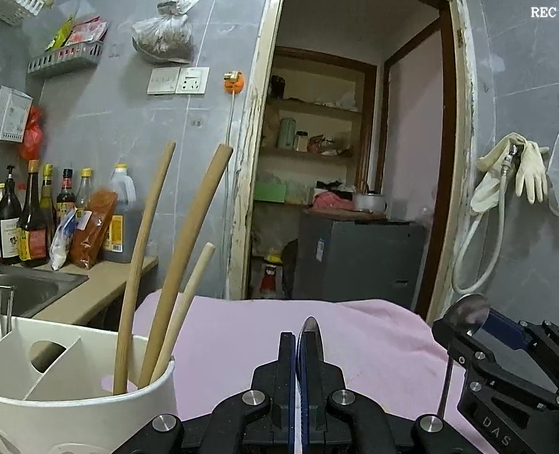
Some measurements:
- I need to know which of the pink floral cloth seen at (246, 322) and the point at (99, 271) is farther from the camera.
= point at (99, 271)
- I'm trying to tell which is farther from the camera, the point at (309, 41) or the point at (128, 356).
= point at (309, 41)
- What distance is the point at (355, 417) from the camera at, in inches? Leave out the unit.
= 2.5
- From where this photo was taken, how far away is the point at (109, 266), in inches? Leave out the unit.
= 23.9
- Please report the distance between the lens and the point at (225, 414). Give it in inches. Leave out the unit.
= 2.6
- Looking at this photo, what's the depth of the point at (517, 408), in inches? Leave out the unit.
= 3.1
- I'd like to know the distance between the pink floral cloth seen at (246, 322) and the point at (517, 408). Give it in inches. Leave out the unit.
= 14.5
